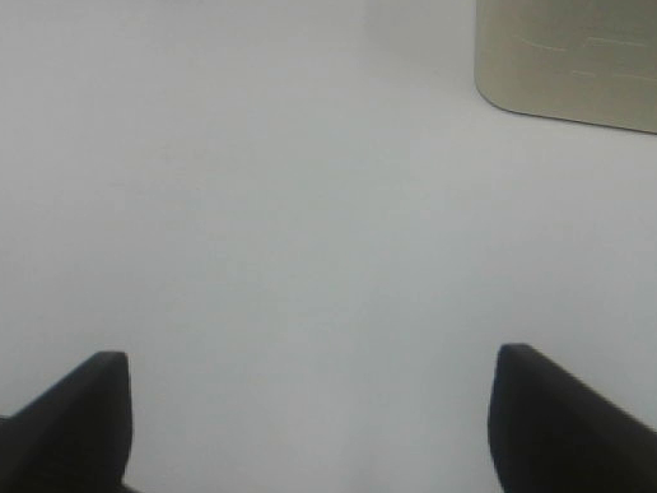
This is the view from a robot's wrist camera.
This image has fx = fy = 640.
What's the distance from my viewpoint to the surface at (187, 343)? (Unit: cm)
35.8 centimeters.

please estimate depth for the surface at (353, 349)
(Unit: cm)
It's 36.5 centimeters away.

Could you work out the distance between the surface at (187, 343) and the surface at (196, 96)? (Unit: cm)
Somewhere around 19.2 centimeters.

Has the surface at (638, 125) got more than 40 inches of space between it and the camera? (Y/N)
N

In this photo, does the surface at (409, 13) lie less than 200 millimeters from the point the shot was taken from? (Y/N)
N

